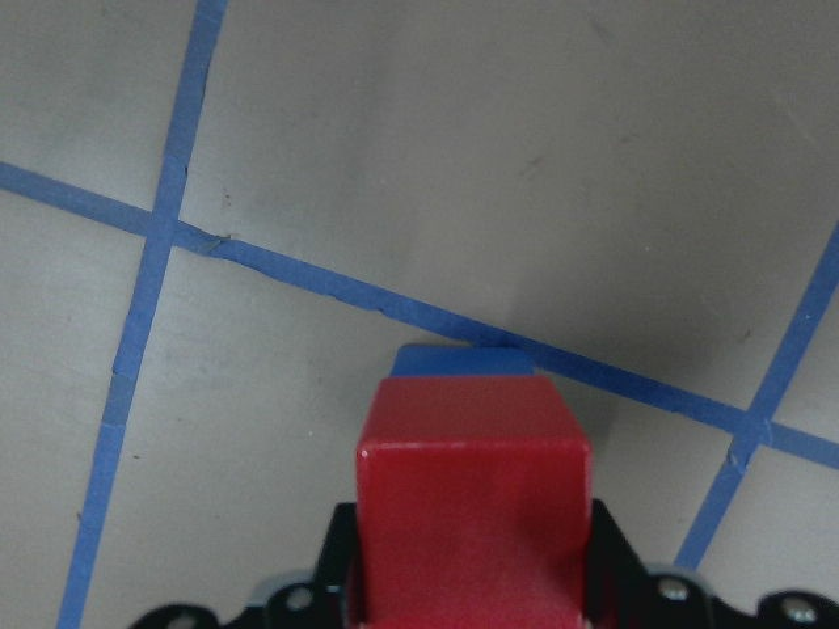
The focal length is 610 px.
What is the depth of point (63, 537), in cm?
25.8
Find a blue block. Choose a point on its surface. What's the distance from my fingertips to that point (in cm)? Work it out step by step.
Where the fingertips would meet: pixel (467, 534), depth ≈ 16.0 cm
Blue block: pixel (459, 358), depth ≈ 21.6 cm
Ahead = object depth − fingertip depth = 21.6 − 16.0 = 5.6 cm
Right of the fingertips ≈ 0.1 cm
Down from the fingertips ≈ -4.2 cm
Total distance = √(ahead² + right² + down²) = √(5.6² + 0.1² + (-4.2)²) = 7.0 cm
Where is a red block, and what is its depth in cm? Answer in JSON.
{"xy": [472, 513], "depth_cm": 13.0}
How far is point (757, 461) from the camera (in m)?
0.235
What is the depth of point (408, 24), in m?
0.208
